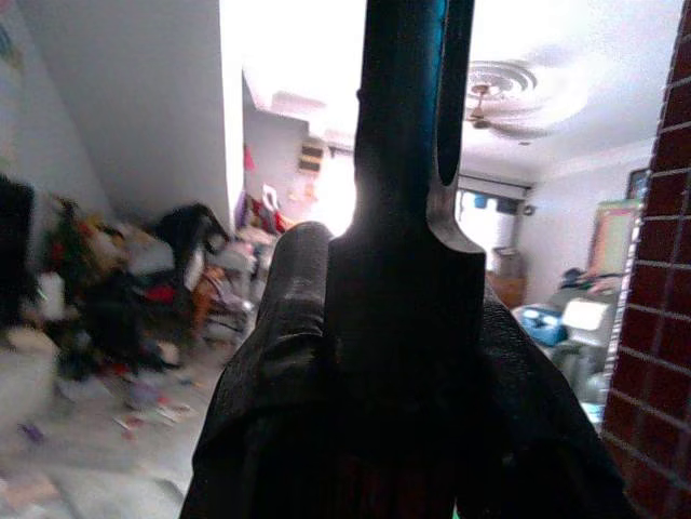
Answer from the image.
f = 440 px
From the camera's viewpoint, is pixel (673, 422) closer in than pixel (663, 133)? Answer yes or no.

yes

Estimate how far from the lens pixel (661, 458) is. I need it in meters.

approximately 0.376 metres

Please estimate how far pixel (427, 477) lies from pixel (661, 458). I need it in meters.

approximately 0.429 metres

Calculate the distance from pixel (343, 500) to pixel (360, 435). I need it in meters.

approximately 0.010 metres

